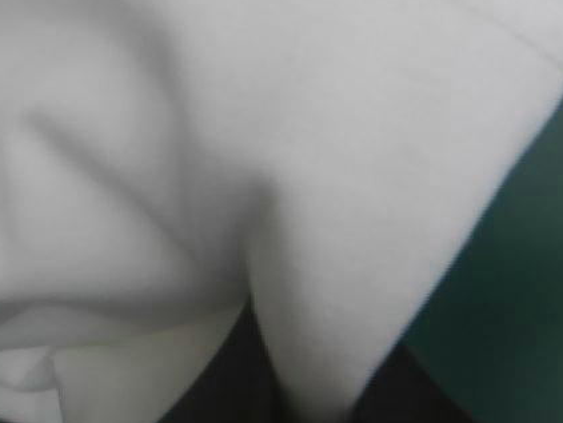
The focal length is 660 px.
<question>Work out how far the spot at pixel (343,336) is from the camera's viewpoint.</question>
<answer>0.098m, roughly.</answer>
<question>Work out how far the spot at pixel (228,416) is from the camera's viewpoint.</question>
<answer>0.081m, roughly.</answer>
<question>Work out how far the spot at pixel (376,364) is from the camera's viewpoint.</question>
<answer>0.092m, roughly.</answer>
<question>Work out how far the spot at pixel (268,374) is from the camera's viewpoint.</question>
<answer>0.091m, roughly.</answer>
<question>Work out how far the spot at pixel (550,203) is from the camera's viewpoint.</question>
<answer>0.152m, roughly.</answer>
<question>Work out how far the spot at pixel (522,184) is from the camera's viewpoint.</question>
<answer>0.153m, roughly.</answer>
